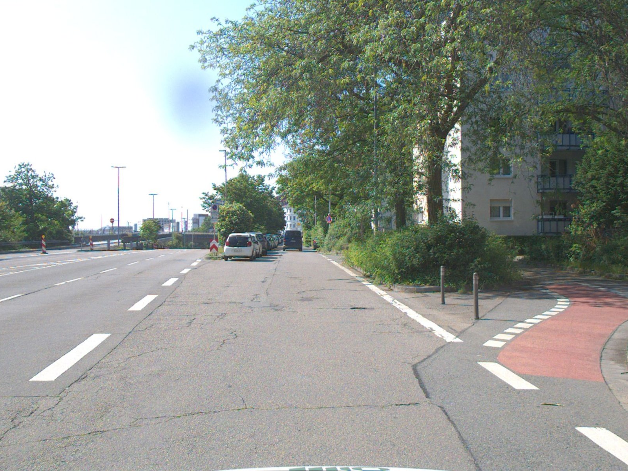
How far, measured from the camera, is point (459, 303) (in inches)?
547

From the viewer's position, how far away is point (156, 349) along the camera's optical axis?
8132 mm

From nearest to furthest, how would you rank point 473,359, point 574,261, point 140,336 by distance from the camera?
point 473,359
point 140,336
point 574,261

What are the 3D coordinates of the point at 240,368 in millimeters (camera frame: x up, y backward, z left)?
(-1407, -7011, 816)

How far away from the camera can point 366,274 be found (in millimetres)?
23132

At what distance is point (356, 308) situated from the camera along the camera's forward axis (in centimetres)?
1295

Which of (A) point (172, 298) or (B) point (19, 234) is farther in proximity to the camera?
(B) point (19, 234)

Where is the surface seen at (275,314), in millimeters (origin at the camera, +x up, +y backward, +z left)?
(-1402, -11763, 718)

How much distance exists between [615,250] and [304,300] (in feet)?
45.9

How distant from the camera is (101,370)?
267 inches

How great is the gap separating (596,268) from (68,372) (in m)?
20.7

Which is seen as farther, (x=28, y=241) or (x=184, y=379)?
(x=28, y=241)

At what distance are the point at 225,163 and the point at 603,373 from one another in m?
16.9

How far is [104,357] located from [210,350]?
50.8 inches

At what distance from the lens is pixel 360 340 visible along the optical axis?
8941 mm

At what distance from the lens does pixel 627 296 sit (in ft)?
51.3

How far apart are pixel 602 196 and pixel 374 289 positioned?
23.9m

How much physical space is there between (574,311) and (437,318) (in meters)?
3.28

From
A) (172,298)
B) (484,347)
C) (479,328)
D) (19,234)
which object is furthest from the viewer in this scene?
(19,234)

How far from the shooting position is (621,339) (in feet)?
32.0

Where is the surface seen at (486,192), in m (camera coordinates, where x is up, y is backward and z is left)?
(2.77, -42.60, -11.54)

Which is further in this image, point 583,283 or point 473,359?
point 583,283

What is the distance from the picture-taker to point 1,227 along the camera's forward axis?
61.8 metres
